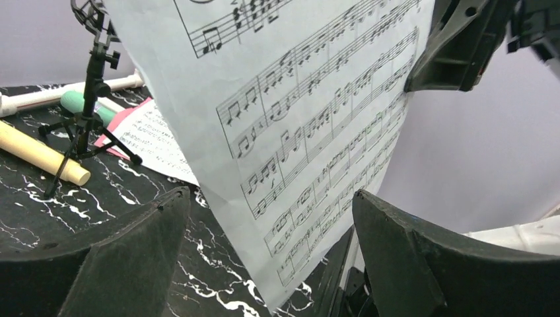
- How much is the distance from the surface at <382, 281> to the surface at <109, 228> in cm?
- 9.9 centimetres.
- What's the range from the camera to the surface at <69, 302> in cm?
- 6.2 centimetres.
- Measure the straight-line distance from the surface at <69, 302> to the surface at <14, 138>. (in cm)
- 49.7 centimetres.
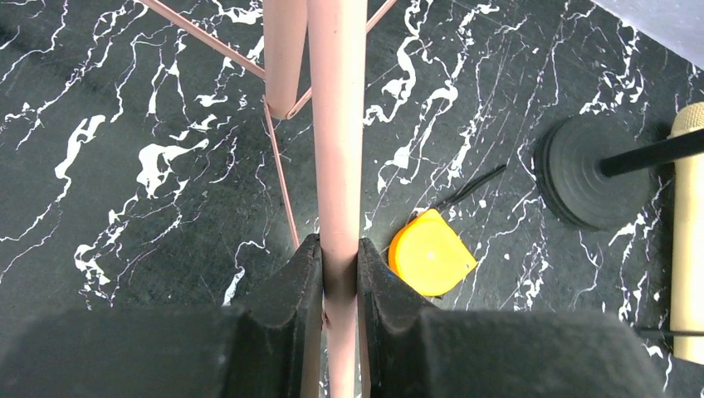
- How much is the distance from the surface at <574, 117> to the surface at <493, 240> in cm?
- 13.9 centimetres.
- What's the range from the camera to the surface at <535, 301> in cm?
- 30.0 centimetres.
- Measure the straight-line distance from the surface at <129, 247> to the surface at <124, 286>. (in cm)
- 2.7 centimetres.
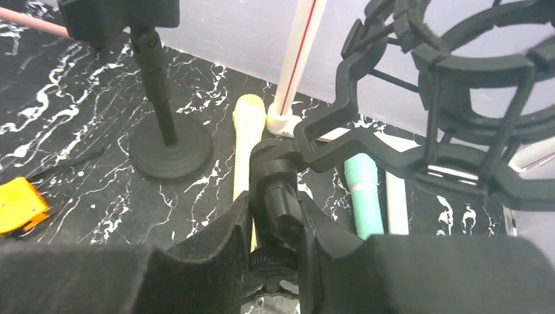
- How much is the distance from the surface at <354, 18> to the surface at <186, 161> in cm?
- 28.8 centimetres.
- What's the range from the camera to the surface at <59, 64> in cm?
- 43.2 centimetres.
- Measure the straight-line distance from the surface at <59, 64> to the surface at <115, 16>. (in cm)
- 32.4 centimetres.
